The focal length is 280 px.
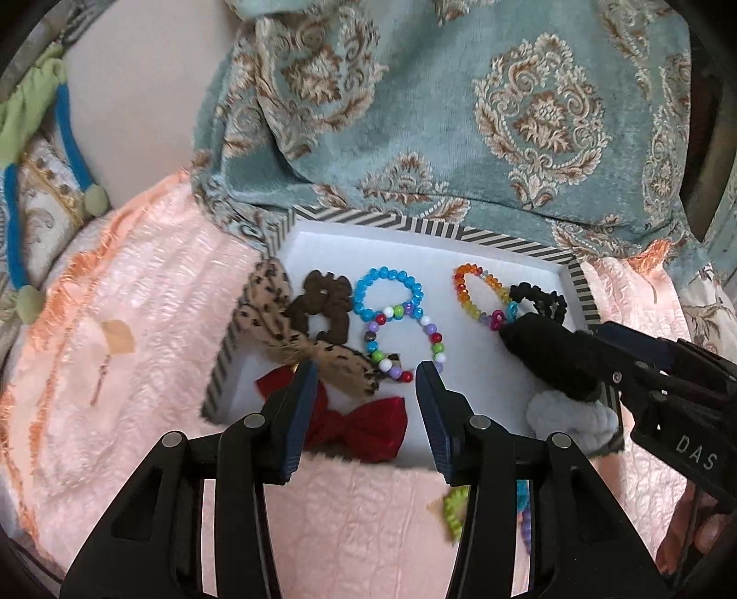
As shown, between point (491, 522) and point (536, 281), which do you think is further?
point (536, 281)

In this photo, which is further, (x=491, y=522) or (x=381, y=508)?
(x=381, y=508)

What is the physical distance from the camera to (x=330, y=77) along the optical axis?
0.274 meters

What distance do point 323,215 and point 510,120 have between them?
0.863 ft

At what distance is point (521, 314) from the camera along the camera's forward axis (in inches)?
9.93

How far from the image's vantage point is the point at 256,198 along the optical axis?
31.4 centimetres

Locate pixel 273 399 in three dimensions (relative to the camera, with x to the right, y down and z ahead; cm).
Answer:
(-3.1, 3.3, 9.0)

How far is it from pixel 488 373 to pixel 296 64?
39.5 centimetres

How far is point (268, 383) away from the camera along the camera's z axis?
0.187m

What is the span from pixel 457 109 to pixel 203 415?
1.289 ft

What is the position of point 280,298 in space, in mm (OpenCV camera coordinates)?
(-62, -2, 201)

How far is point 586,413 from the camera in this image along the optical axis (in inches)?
6.05

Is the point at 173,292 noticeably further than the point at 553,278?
No

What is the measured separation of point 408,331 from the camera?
0.239m

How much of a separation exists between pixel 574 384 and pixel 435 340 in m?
0.124

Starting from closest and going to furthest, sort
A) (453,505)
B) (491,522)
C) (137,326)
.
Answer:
(491,522) < (453,505) < (137,326)

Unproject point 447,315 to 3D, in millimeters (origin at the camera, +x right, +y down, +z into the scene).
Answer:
(74, 12, 250)

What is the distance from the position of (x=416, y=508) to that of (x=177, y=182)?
531 mm

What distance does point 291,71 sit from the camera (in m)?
0.248

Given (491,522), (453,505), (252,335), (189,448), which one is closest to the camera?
(491,522)

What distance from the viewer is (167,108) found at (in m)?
0.302

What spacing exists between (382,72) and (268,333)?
0.297 metres

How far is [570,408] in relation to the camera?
15.7 centimetres
